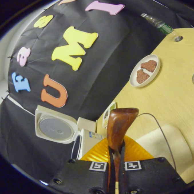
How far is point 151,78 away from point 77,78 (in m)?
0.541

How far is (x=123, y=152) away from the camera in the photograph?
84mm

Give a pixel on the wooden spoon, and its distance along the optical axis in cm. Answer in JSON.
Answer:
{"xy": [118, 129], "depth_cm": 9.1}

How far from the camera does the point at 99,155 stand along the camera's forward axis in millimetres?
84

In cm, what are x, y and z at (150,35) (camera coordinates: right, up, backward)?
(33.9, 50.7, -42.5)

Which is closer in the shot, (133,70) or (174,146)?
(174,146)

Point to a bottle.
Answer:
(158, 23)

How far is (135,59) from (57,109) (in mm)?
808

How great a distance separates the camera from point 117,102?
0.574 metres

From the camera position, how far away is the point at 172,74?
0.231 m

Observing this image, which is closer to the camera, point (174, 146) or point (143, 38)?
point (174, 146)

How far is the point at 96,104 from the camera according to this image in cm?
76.1

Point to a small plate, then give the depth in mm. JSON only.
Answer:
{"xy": [145, 70], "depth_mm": 397}

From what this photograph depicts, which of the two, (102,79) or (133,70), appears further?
(102,79)

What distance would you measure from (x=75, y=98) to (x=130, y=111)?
2.308 ft

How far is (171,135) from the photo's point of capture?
0.145 meters

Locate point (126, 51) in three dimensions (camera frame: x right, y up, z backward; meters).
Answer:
(0.183, 0.362, -0.543)

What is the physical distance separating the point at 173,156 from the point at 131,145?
13.6cm

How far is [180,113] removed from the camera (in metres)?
0.155

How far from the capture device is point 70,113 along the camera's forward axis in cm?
80.7
